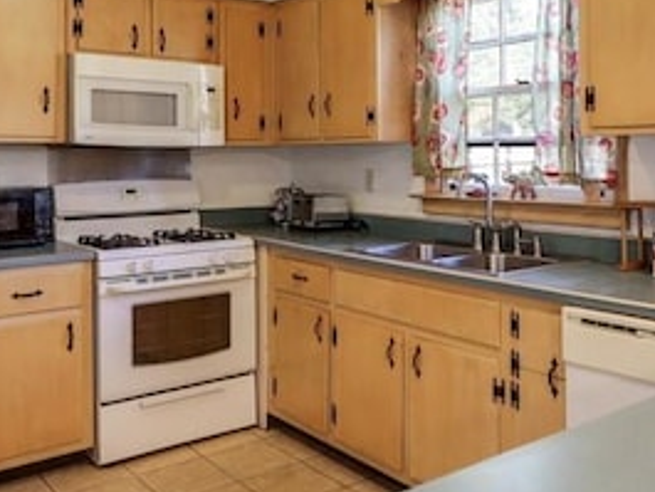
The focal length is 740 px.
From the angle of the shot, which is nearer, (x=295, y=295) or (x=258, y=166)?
(x=295, y=295)

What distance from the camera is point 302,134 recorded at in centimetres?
383

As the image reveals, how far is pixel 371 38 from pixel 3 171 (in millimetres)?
1844

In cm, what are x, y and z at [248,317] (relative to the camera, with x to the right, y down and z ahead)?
(-38, 33, 361)

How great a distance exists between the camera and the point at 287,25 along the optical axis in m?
3.90

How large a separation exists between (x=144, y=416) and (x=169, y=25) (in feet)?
6.13

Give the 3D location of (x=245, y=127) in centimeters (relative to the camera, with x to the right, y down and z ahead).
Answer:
(-44, -65, 393)

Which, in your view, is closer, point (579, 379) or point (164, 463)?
point (579, 379)

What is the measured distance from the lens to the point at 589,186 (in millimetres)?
2826

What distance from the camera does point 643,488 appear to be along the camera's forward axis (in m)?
0.95

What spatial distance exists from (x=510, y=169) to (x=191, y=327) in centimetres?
160

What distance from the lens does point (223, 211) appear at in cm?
418

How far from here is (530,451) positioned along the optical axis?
1068 mm

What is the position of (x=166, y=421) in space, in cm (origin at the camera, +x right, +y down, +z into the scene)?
(-71, 77, 340)

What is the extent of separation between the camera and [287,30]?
12.8 feet

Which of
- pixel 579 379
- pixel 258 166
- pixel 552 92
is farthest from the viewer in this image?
pixel 258 166

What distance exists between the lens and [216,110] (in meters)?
3.72

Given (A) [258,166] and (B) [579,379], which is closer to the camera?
(B) [579,379]

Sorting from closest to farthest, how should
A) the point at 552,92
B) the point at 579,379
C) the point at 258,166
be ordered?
the point at 579,379 → the point at 552,92 → the point at 258,166

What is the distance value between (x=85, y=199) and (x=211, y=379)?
1.08 metres

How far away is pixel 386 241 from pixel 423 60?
2.90 ft

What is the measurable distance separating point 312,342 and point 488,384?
3.32 feet

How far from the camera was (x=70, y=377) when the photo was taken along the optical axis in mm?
3186
